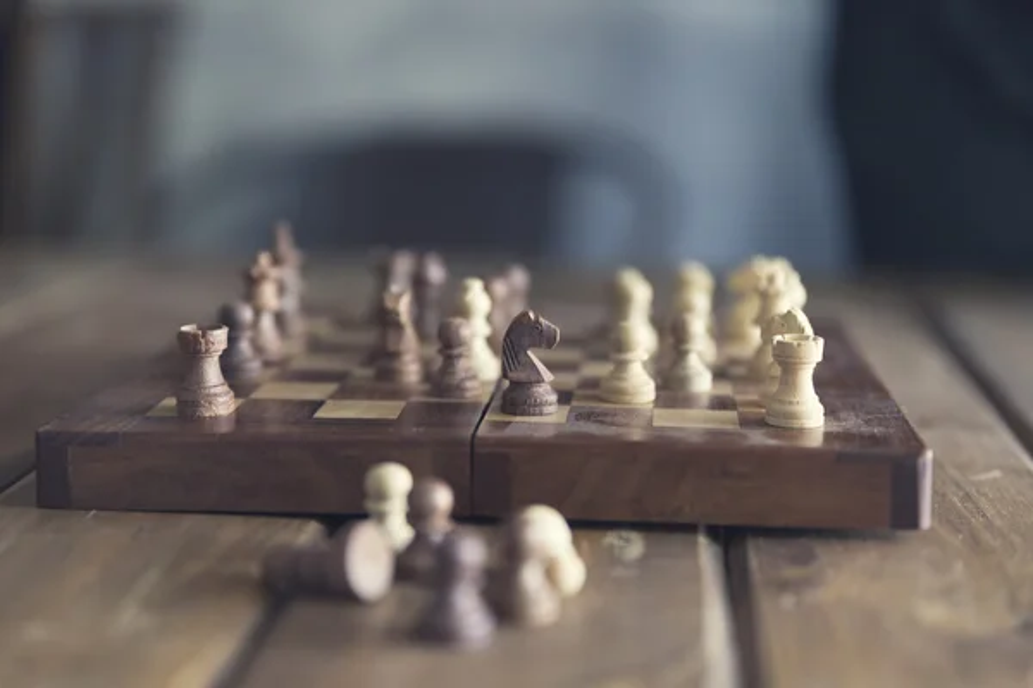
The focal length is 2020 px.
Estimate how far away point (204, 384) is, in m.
0.71
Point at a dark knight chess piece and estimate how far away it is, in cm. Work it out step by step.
Position in the image: (529, 367)
Edges: (529, 312), (529, 415)
Size in the image = 415 − 312 = 103 px
True size ≈ 3.6 cm
Distance from the camera = focal length × true size / size in the image = 2020 × 3.6 / 103 = 70.6 cm
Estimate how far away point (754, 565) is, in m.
0.64
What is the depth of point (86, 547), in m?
0.66
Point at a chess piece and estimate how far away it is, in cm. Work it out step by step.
Position in the image: (334, 566)
Edges: (262, 573), (393, 559)
Size in the image = √((393 − 262)² + (573 − 559)²) = 132 px
True size ≈ 4.0 cm
Distance from the camera = focal length × true size / size in the image = 2020 × 4.0 / 132 = 61.2 cm
